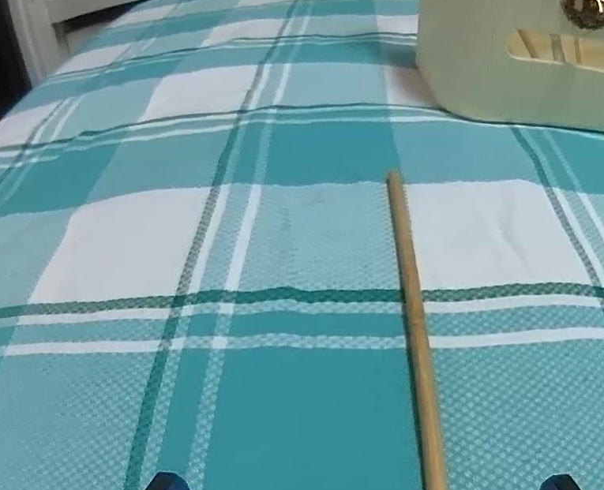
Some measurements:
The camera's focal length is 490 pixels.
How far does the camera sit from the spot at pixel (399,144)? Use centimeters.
27.3 centimeters

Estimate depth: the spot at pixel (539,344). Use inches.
6.3 inches

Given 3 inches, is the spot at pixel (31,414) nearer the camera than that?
nope

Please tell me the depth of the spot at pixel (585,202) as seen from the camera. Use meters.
0.227 meters

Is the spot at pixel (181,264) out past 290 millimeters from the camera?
nope

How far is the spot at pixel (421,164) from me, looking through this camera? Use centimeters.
25.5 centimeters

